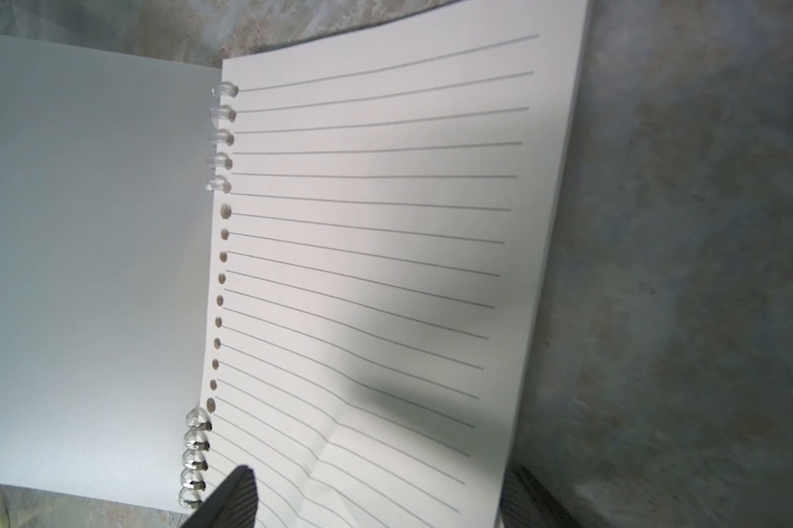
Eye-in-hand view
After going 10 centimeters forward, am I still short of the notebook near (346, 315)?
Nope.

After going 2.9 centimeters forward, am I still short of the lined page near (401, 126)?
Yep.

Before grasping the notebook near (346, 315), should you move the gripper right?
Nope.

